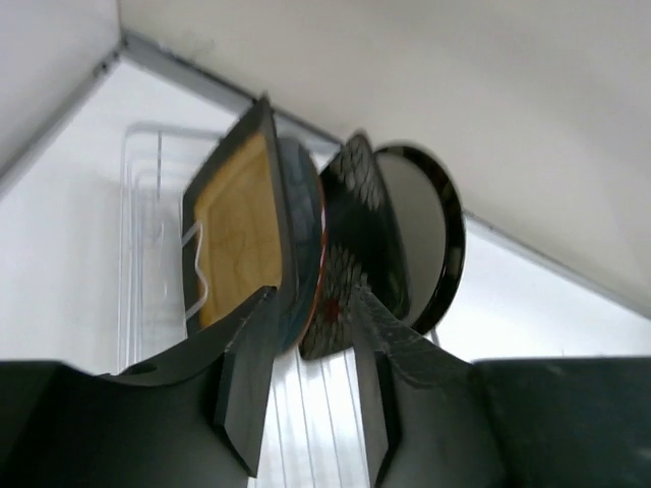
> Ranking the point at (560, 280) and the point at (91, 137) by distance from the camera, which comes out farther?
The point at (560, 280) is deeper.
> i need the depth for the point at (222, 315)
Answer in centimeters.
Close to 36 cm.
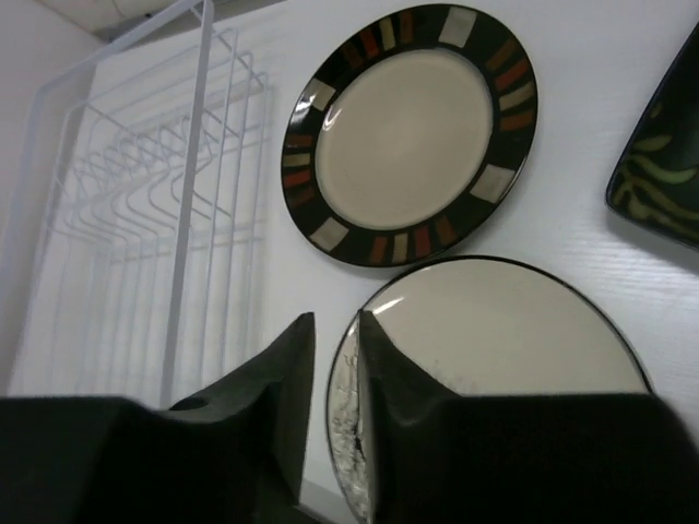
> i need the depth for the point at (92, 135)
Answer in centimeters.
Close to 65 cm.
